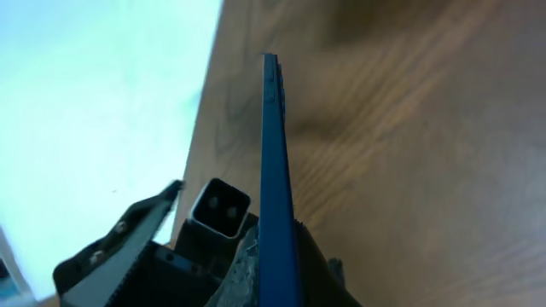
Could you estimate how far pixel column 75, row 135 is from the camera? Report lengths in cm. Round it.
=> I'd estimate 45 centimeters.
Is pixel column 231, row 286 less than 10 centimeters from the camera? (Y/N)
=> Y.
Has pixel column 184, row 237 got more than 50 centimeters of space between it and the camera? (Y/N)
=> N.
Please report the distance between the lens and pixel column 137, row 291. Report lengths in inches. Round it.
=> 7 inches, roughly.
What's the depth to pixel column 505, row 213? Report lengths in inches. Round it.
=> It's roughly 10 inches from the lens.
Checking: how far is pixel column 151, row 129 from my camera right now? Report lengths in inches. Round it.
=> 21 inches from the camera.
